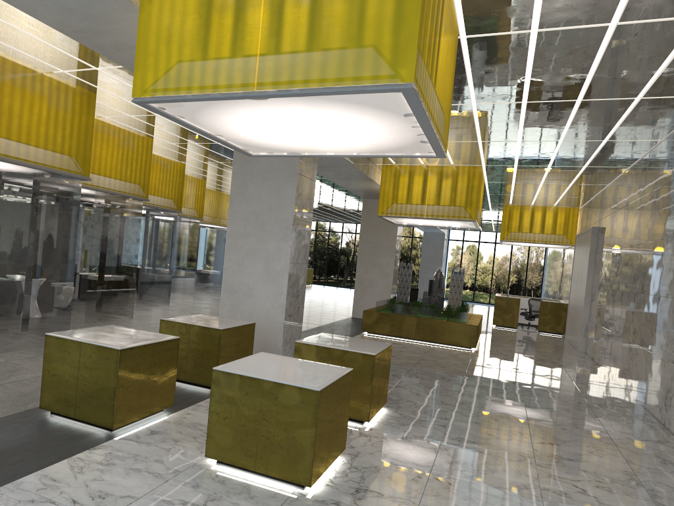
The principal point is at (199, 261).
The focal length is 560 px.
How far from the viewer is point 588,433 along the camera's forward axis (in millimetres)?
9528

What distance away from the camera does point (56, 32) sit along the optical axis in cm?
943

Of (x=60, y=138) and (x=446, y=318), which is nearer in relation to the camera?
(x=60, y=138)

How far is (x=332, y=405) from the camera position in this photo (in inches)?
256

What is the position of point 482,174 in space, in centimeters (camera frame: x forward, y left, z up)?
(1885, -948, 290)

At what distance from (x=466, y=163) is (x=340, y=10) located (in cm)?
1417

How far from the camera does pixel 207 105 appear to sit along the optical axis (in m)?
6.39

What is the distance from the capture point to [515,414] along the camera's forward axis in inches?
407

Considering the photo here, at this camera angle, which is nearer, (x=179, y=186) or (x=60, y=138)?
(x=60, y=138)

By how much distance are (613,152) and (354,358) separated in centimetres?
1078

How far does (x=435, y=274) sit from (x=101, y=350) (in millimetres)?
18651

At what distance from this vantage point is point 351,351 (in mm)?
8764

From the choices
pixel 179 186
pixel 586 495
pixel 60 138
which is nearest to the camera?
pixel 586 495

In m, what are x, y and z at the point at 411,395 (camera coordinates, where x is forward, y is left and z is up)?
(11.09, -4.16, -2.65)

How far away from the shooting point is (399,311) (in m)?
19.5

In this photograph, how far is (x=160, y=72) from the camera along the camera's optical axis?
6.27 metres

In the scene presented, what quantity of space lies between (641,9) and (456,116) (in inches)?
218

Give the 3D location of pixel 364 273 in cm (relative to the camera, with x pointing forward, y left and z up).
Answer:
(2520, -738, -55)

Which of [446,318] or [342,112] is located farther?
[446,318]

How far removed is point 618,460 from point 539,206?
21.3 m

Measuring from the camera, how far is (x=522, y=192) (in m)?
22.5

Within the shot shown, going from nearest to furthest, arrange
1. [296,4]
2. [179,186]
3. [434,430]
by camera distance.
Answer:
[296,4] → [434,430] → [179,186]

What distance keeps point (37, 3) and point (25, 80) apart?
462cm
